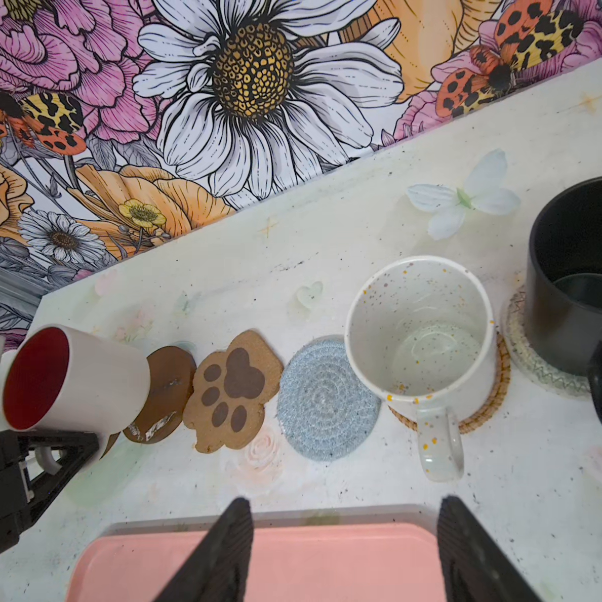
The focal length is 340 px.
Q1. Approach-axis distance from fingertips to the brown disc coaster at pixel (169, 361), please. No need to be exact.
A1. That'd be 11 in.

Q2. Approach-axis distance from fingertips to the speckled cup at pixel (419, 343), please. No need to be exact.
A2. That'd be 7 in.

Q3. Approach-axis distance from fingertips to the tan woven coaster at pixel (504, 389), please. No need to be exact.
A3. That'd be 6 in.

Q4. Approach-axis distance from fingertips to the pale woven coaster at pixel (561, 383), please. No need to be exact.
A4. That'd be 5 in.

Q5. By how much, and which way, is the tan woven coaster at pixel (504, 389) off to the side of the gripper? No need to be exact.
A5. Just about 5 in to the right.

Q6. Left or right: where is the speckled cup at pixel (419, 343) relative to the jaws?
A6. Confirmed: right.

